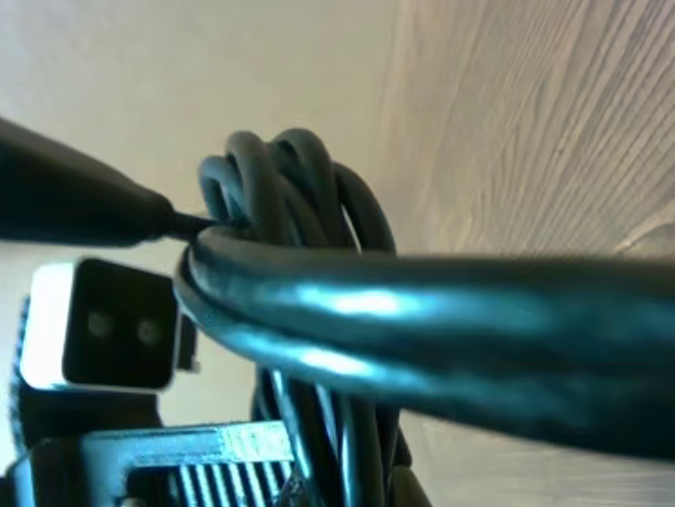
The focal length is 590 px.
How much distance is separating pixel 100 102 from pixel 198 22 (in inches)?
6.48

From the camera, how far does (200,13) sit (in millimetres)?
603

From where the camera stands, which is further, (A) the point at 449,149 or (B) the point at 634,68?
(A) the point at 449,149

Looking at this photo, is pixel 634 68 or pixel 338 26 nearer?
pixel 634 68

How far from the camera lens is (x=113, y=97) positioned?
2.262ft

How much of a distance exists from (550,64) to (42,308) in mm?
311

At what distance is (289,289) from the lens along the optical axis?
0.226 feet

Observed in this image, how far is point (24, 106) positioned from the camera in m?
0.677

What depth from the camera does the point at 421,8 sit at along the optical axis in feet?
1.875

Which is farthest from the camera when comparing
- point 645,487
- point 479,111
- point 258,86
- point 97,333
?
point 258,86

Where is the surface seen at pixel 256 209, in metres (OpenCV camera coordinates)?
(-0.013, -0.007, 0.096)

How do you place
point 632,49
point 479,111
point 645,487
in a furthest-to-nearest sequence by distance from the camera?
point 479,111 → point 645,487 → point 632,49

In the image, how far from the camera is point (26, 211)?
0.418 feet

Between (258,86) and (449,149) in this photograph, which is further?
(258,86)

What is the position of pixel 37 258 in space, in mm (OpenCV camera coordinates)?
(-500, 10, 1014)

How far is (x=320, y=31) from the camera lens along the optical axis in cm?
65.6

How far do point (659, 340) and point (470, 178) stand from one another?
1.628 ft

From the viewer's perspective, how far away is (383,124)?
2.642ft

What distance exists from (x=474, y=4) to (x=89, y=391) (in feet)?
1.301

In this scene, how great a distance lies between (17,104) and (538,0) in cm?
56.7

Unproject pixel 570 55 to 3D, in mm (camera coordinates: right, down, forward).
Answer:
(136, -115, 338)

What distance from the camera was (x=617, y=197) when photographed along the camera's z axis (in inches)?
12.49

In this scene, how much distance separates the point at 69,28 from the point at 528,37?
1.449ft
